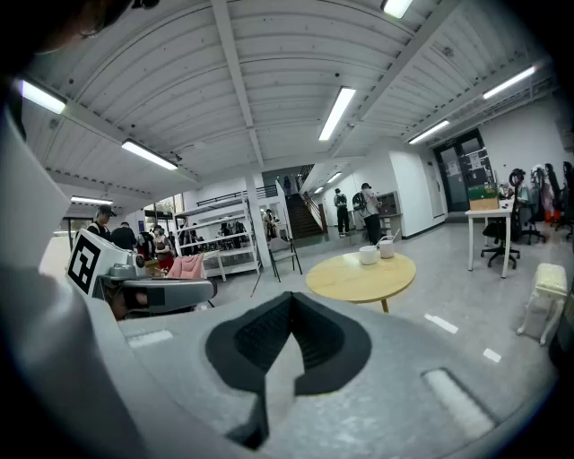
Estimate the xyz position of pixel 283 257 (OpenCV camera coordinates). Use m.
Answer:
(-0.112, 0.635, 2.893)

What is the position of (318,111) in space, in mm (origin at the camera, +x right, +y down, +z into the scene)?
(572, -2248, 2110)

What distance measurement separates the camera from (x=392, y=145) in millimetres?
3083

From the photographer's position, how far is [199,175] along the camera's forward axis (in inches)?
142.09

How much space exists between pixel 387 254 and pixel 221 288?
124.16 inches

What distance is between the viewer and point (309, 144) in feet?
11.041

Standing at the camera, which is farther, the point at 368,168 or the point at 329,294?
the point at 368,168

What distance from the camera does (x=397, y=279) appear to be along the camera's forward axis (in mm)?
504

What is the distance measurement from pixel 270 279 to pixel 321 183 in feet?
14.474

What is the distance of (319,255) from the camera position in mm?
3806

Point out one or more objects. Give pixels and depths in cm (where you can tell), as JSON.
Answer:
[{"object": "thin straw", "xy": [394, 237]}, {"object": "cups", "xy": [369, 255], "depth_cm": 73.7}, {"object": "table", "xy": [360, 277], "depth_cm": 63.8}]

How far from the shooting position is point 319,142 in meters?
3.297

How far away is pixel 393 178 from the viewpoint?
315.6cm

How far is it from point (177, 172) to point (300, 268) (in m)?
3.782

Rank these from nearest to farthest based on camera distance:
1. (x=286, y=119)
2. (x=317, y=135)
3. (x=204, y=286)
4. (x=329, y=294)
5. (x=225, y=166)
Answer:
1. (x=204, y=286)
2. (x=329, y=294)
3. (x=286, y=119)
4. (x=317, y=135)
5. (x=225, y=166)

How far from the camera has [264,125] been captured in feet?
6.953

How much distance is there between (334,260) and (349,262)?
0.133m
